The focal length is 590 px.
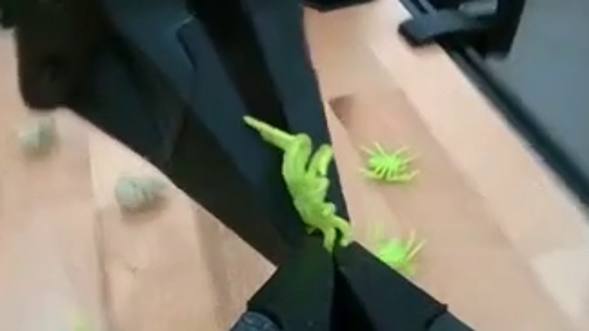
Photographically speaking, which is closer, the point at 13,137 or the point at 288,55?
the point at 288,55

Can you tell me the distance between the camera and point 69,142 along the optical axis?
0.33 meters

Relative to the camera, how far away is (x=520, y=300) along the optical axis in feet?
0.84

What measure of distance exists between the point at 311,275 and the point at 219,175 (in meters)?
0.04

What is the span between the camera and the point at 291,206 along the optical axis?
114mm

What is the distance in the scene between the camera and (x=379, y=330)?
0.233 feet

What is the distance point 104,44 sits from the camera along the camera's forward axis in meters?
0.13

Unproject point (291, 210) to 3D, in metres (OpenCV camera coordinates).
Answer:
(-0.001, 0.009, 0.113)

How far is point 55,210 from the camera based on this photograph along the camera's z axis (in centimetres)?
29.2

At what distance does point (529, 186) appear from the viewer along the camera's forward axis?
0.31 m

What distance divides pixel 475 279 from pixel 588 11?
7.293 feet

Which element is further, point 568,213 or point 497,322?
point 568,213

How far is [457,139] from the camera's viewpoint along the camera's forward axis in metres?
0.33

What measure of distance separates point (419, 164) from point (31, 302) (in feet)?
0.67

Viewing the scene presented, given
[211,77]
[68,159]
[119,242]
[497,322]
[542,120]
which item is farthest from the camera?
[542,120]

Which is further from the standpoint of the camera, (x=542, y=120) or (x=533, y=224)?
(x=542, y=120)

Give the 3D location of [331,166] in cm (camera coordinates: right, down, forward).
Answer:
(0.7, 0.0, 11.8)

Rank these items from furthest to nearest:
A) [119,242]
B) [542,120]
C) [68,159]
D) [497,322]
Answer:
[542,120]
[68,159]
[119,242]
[497,322]

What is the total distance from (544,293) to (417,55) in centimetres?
18.9

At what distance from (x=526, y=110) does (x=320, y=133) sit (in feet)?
0.89

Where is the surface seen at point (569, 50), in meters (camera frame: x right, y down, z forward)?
(0.899, -0.377, 1.974)

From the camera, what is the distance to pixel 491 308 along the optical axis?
9.98 inches

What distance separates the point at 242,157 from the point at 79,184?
0.718 feet
